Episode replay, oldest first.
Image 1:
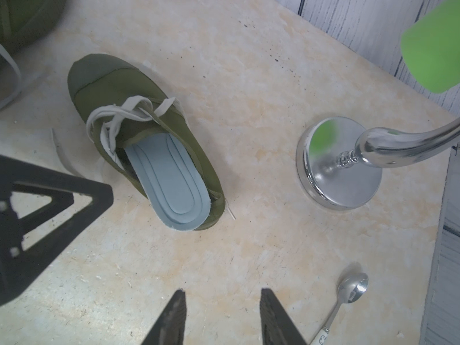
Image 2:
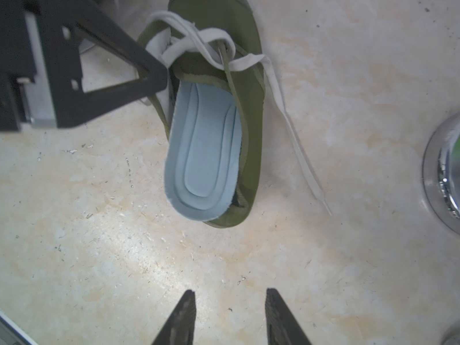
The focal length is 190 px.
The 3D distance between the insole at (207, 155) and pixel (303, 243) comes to 0.152 m.
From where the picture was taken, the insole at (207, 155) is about 0.167 m away.
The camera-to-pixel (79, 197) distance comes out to 0.237 m.
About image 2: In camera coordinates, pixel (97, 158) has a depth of 0.241 m.
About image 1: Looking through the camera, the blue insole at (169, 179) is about 0.208 m away.
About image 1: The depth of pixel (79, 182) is 0.118 m.
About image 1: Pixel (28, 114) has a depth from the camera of 0.254 m.
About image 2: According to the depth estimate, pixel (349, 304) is 0.216 m from the camera.
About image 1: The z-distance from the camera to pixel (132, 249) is 0.248 m.
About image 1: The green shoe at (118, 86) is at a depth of 0.227 m.
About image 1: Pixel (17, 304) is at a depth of 0.211 m.
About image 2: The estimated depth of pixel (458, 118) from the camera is 0.223 m.
